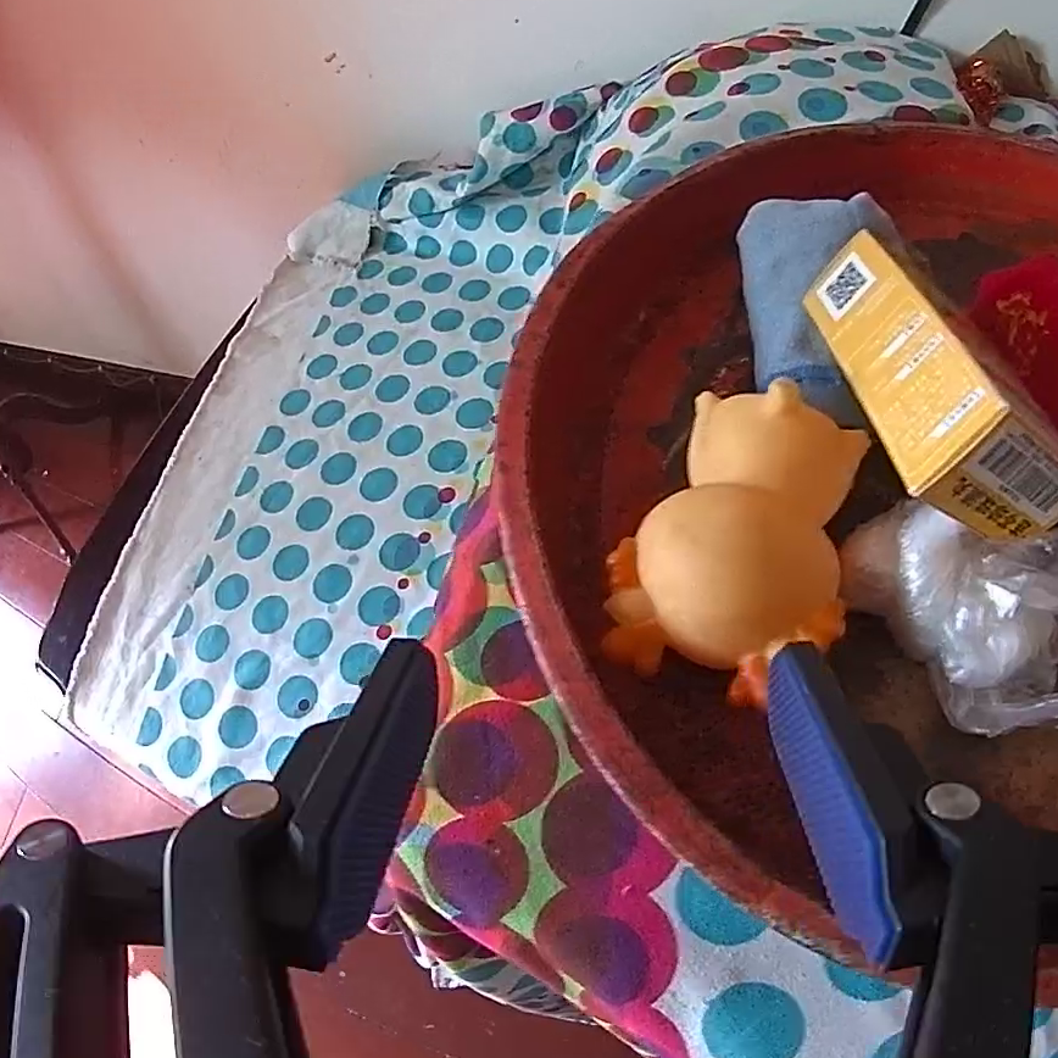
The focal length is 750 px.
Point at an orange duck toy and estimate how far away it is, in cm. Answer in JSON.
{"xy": [730, 571], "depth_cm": 16.5}
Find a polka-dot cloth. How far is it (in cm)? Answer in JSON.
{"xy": [534, 884], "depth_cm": 16.4}
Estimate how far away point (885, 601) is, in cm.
17.4
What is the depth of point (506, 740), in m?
0.188
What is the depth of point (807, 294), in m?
0.215
